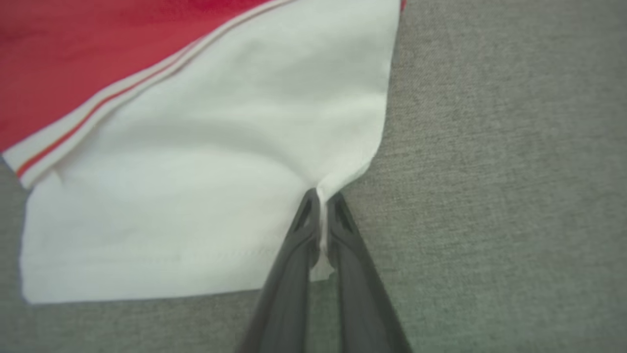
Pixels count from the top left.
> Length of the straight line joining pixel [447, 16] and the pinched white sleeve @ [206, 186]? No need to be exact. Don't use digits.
Thirteen centimetres
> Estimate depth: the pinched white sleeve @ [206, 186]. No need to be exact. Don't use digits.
Nine centimetres
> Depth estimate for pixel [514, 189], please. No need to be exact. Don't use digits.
Nine centimetres
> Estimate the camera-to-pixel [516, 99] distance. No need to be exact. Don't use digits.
Ten centimetres
